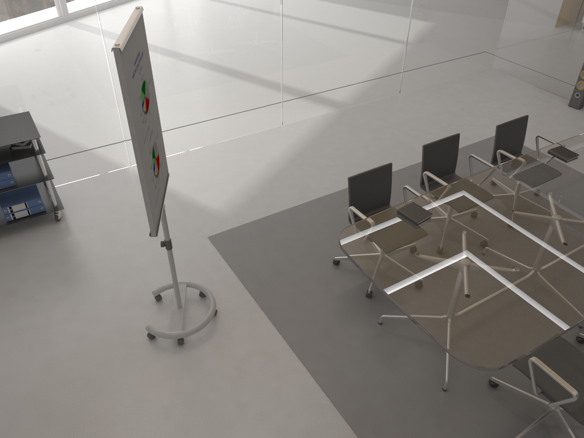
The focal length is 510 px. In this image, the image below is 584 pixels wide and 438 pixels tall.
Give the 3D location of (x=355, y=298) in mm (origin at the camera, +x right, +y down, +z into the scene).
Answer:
(483, 610, 3880)

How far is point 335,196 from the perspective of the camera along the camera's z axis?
4969mm

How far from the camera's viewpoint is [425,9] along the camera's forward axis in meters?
6.41

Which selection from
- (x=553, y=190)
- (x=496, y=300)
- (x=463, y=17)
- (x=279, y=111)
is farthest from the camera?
(x=463, y=17)

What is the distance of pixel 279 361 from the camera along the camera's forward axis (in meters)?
3.41

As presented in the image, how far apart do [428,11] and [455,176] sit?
301 cm

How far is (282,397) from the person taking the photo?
3.20 metres

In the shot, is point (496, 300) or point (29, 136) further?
point (29, 136)

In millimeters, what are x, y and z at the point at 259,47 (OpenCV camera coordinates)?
(-353, -1851, 5445)

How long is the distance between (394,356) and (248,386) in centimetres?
101

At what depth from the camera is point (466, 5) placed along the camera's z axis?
6757 millimetres

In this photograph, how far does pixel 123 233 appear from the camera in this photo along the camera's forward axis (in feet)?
14.7

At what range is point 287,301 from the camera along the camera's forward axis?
152 inches

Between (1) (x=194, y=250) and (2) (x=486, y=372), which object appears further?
(1) (x=194, y=250)

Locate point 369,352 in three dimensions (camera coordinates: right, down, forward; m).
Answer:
(0.54, 0.92, 3.48)

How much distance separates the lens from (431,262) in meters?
3.14

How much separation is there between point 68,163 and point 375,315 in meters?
3.35

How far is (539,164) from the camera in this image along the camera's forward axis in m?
4.10

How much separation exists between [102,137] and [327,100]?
2752mm

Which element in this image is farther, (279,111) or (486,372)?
(279,111)

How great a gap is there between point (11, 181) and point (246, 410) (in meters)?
2.77

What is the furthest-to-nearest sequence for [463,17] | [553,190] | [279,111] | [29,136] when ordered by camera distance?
[463,17] → [279,111] → [29,136] → [553,190]

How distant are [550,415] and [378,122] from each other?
404 centimetres
